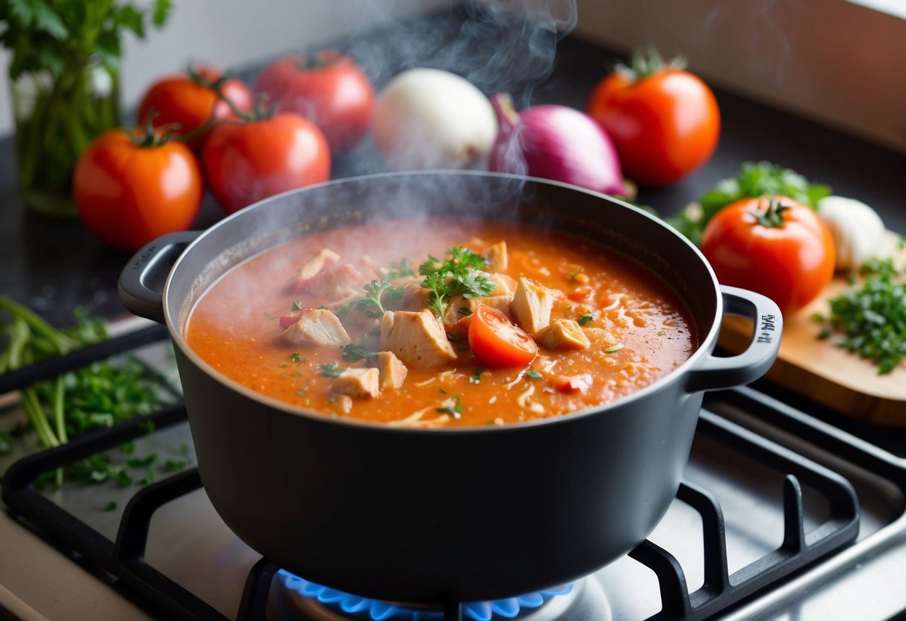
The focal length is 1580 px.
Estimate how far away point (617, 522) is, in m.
0.637
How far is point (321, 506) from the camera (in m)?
0.622
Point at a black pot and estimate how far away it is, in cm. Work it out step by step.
Pixel: (464, 471)
Edges: (187, 407), (758, 375)
Size in the image = √((758 - 187)² + (407 - 375)²) = 572 px
Physical size ≈ 22.8 cm
Depth = focal length · physical size / size in the image = 1580 · 22.8 / 572 = 63.0 cm
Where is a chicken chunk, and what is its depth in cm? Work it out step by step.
Pixel: (416, 339)
Edges: (382, 320), (455, 358)
Size in the image = √((455 - 382)² + (358 - 320)²) = 82 px
Physical size ≈ 3.6 cm
Depth = focal length · physical size / size in the image = 1580 · 3.6 / 82 = 69.4 cm
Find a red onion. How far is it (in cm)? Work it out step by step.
Pixel: (556, 145)
Edges: (501, 126), (621, 171)
Size in the image = √((621 - 501)² + (171 - 126)²) = 128 px
Physical size ≈ 7.8 cm
Depth = focal length · physical size / size in the image = 1580 · 7.8 / 128 = 96.3 cm
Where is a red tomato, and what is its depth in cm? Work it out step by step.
Pixel: (771, 249)
Edges: (706, 225), (833, 273)
Size in the image = √((833 - 706)² + (273 - 225)²) = 136 px
Physical size ≈ 7.3 cm
Depth = focal length · physical size / size in the image = 1580 · 7.3 / 136 = 84.8 cm
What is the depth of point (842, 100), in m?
1.064
